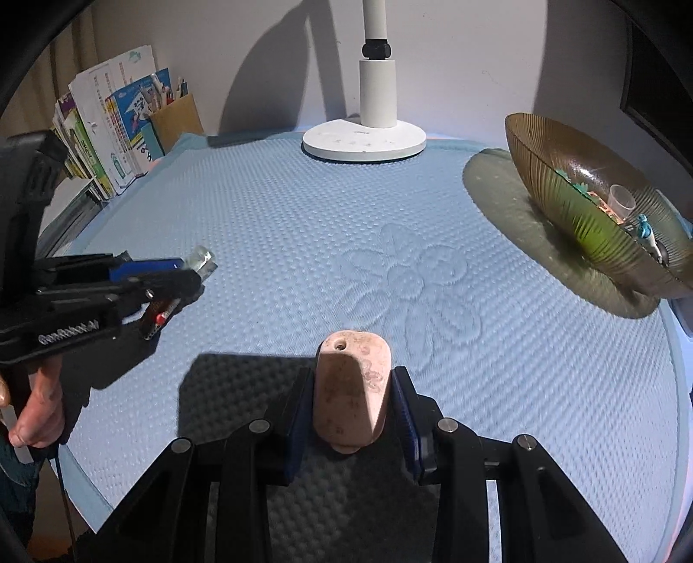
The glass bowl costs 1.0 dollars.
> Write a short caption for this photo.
A gripper holds a pinkish rounded object above a table covered with a quilted light blue cloth.
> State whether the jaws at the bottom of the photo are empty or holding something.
Holding something
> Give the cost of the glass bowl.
The glass bowl costs 1.0 dollars.
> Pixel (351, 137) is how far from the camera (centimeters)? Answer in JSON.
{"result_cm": 27.7}
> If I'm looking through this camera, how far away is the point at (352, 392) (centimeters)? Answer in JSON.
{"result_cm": 10.9}
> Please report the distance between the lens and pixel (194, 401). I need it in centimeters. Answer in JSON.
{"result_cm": 12.3}
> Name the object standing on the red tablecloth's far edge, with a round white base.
The cloth is light blue, not red; a white stand is there
